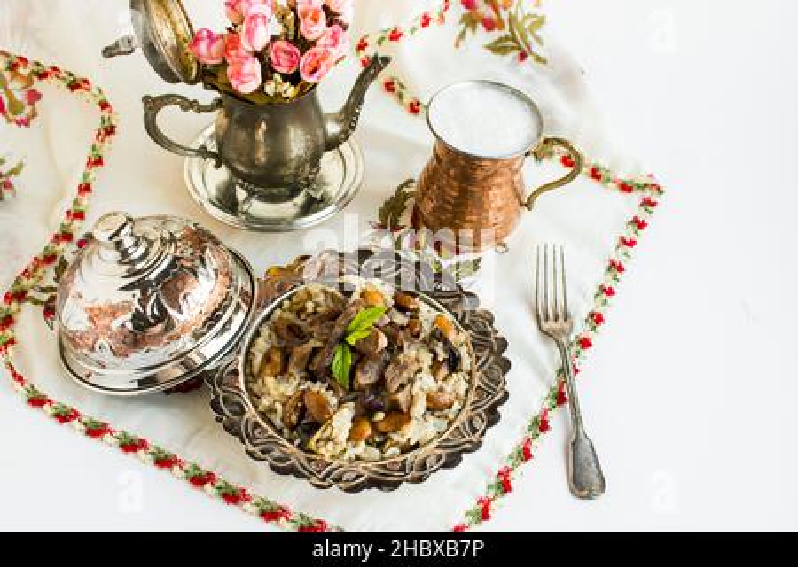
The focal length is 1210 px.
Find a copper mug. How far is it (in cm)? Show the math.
Location: (483, 167)
Edge pixels: (458, 247), (508, 87)
Apparent size = sqrt((508 - 458)^2 + (247 - 87)^2) = 168 px
Real size: about 11.0 cm
Depth = focal length * real size / apparent size = 1210 * 11.0 / 168 = 79.2 cm
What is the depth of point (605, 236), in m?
0.854
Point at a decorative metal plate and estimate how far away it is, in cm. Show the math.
Location: (396, 466)
Edge pixels: (222, 424), (502, 339)
Apparent size = sqrt((502 - 222)^2 + (424 - 339)^2) = 293 px
Real size: about 17.3 cm
Depth = focal length * real size / apparent size = 1210 * 17.3 / 293 = 71.4 cm
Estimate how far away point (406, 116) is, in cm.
93.1
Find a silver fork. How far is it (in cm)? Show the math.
Location: (561, 335)
Edge pixels: (543, 245), (589, 497)
Apparent size = sqrt((589 - 543)^2 + (497 - 245)^2) = 256 px
Real size: about 16.7 cm
Depth = focal length * real size / apparent size = 1210 * 16.7 / 256 = 78.9 cm
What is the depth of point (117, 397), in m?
0.752
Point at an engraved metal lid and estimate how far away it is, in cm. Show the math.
Location: (149, 303)
Edge pixels: (59, 346), (245, 261)
Apparent size = sqrt((245 - 59)^2 + (346 - 261)^2) = 205 px
Real size: about 12.2 cm
Depth = focal length * real size / apparent size = 1210 * 12.2 / 205 = 72.0 cm
